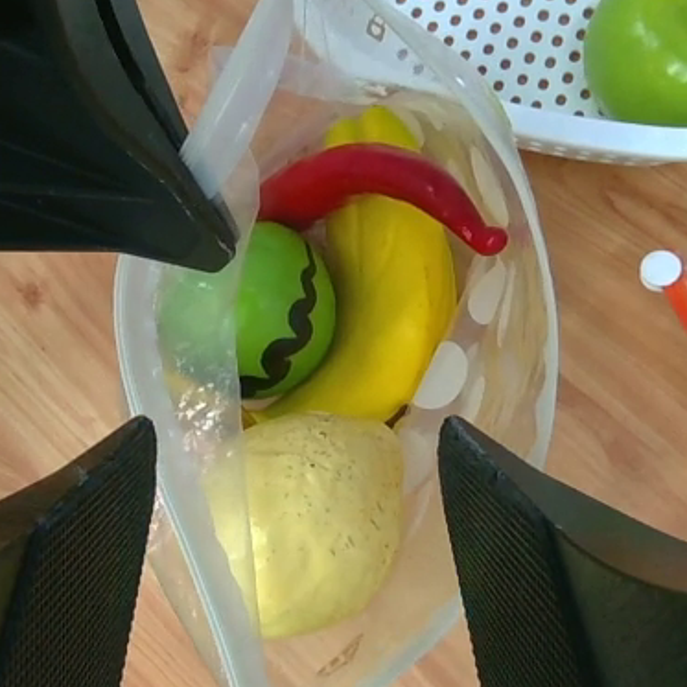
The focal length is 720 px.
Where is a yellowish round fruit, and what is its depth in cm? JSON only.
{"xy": [304, 516], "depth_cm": 22.6}
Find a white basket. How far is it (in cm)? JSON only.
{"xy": [553, 137], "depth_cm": 27.3}
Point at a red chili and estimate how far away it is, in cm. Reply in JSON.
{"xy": [385, 185], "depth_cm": 25.2}
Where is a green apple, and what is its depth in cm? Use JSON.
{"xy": [680, 46], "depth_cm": 28.3}
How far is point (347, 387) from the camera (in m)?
0.296
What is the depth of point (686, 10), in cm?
28.3
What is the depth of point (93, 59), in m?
0.125
